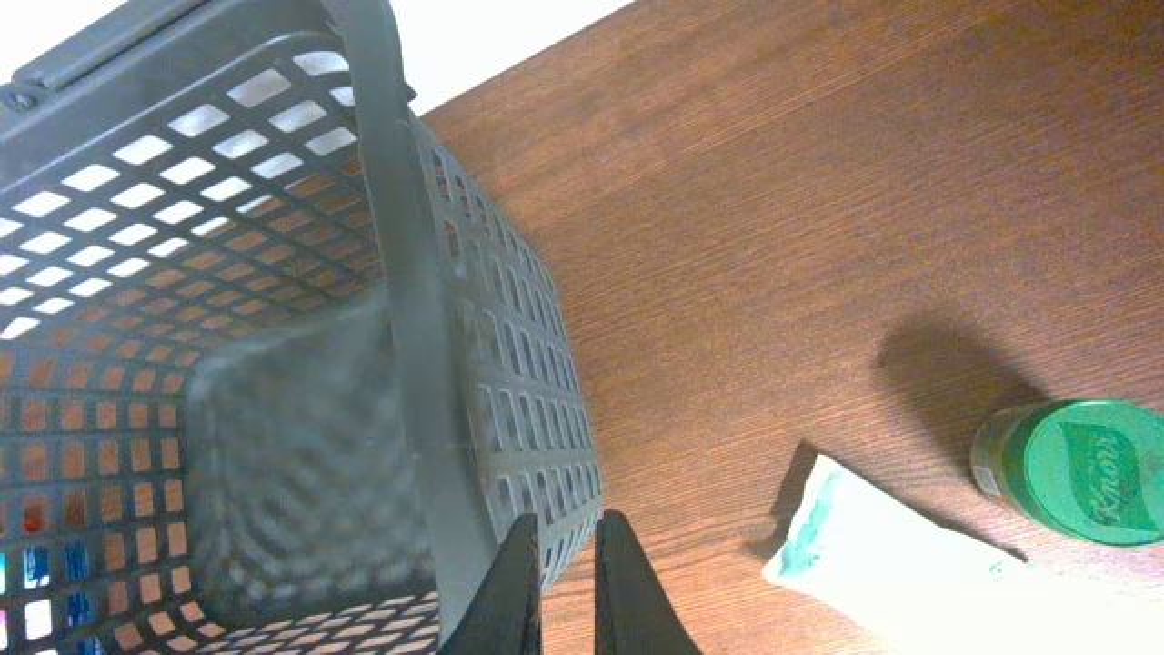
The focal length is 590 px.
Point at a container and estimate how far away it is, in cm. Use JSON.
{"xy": [1068, 453], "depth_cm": 27.0}
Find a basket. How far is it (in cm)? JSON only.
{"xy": [293, 419], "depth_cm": 48.5}
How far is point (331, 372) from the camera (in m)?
0.481
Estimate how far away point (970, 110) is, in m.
0.383
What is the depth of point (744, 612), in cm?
37.9
